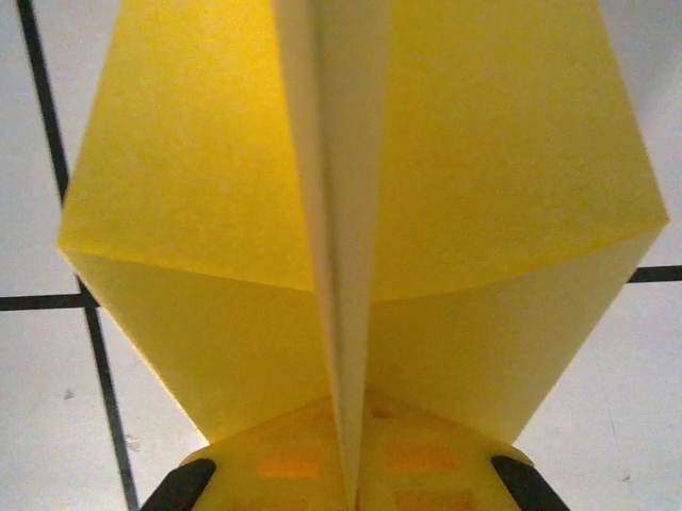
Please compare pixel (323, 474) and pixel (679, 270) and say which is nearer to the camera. pixel (323, 474)
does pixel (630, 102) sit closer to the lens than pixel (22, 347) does yes
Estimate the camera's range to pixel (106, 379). 11.8 cm
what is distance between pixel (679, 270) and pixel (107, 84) 14.1 cm
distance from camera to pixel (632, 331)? 10.6 cm
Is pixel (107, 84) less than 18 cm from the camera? yes
